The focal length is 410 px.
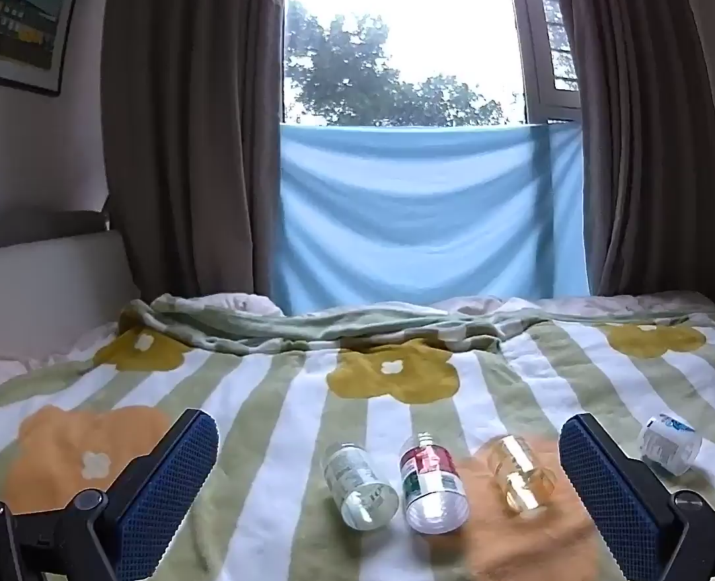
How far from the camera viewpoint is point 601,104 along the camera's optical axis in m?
1.007

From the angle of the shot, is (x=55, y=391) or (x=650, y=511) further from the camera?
(x=55, y=391)

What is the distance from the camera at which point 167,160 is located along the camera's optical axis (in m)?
1.087

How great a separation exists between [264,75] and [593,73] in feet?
3.306

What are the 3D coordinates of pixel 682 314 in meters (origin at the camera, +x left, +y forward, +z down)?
(-0.868, 0.835, 0.061)

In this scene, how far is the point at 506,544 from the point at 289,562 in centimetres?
21.2

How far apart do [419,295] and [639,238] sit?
0.762m

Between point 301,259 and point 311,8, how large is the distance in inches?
35.34

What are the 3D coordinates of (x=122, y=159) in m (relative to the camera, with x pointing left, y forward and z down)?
(0.747, 1.084, -0.411)

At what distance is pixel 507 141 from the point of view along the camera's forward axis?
1.222m

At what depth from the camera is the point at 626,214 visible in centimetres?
103.8

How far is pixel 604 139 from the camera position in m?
1.033

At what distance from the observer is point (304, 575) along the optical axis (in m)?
0.310

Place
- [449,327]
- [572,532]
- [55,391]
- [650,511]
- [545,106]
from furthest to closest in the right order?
[545,106]
[449,327]
[55,391]
[572,532]
[650,511]

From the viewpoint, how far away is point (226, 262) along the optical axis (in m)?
1.118

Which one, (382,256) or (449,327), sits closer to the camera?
(449,327)

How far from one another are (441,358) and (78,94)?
133.3 centimetres

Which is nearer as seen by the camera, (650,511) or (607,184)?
(650,511)

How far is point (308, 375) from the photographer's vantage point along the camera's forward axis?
0.729 meters

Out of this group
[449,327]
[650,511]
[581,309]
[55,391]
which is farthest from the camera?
[581,309]

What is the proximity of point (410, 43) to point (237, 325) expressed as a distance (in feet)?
3.508

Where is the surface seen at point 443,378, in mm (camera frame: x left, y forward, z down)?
(-150, 693, 154)

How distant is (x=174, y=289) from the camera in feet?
3.884
